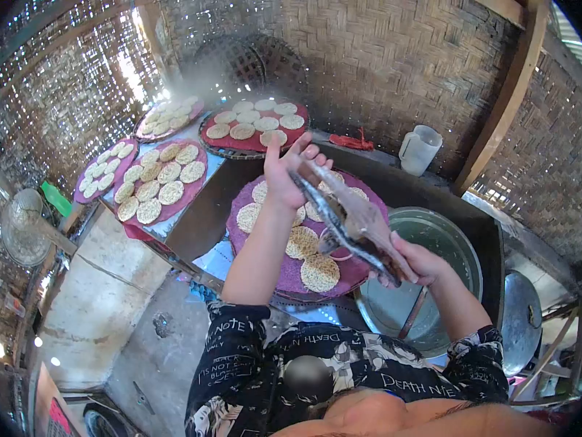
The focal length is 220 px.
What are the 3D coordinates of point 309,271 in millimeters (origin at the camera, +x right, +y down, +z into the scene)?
(39, 111, 460)

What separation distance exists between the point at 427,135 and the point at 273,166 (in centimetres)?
64.7

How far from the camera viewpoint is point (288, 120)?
2.261ft

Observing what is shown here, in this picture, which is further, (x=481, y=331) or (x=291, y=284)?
(x=291, y=284)

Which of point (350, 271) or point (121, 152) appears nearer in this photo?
point (350, 271)

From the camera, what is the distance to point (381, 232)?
1.010 ft

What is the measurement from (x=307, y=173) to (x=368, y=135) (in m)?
0.590

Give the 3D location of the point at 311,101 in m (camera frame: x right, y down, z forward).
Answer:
(0.082, -0.461, 0.796)

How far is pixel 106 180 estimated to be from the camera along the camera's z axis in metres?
0.602

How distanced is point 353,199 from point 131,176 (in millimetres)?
699

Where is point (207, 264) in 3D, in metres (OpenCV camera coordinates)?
(-0.275, 0.151, 0.687)

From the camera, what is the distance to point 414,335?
1.736 feet

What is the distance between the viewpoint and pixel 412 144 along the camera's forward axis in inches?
25.85

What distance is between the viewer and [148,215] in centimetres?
51.8

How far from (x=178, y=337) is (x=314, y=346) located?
4.394 ft

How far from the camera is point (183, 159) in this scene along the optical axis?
0.626 metres

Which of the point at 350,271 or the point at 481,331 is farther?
the point at 350,271

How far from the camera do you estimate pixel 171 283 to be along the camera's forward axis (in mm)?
1405

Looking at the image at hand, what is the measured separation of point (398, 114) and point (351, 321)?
70.7 centimetres

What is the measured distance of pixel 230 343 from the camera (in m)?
0.251

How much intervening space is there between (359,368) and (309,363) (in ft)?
0.232

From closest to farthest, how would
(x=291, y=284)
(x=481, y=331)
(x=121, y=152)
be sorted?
(x=481, y=331) < (x=291, y=284) < (x=121, y=152)

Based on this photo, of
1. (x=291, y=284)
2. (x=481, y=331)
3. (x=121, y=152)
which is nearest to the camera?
(x=481, y=331)
